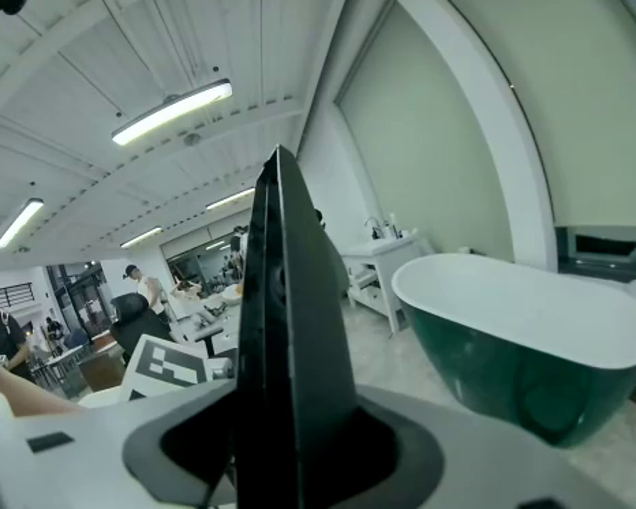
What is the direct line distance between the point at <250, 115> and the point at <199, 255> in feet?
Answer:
It's about 11.4 feet.
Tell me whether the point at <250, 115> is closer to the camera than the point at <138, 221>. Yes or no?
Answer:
yes
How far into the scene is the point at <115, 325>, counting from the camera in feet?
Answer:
Depth: 2.5 feet.
